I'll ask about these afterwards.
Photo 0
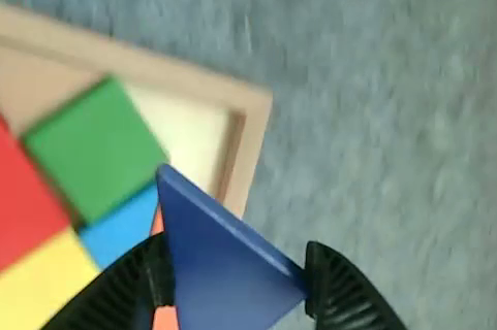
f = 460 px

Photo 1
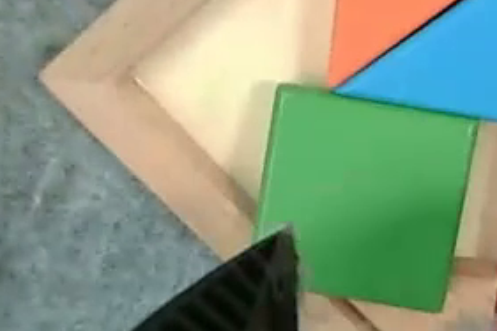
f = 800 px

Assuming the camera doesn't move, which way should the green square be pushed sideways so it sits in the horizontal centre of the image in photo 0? Right.
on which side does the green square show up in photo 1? Right.
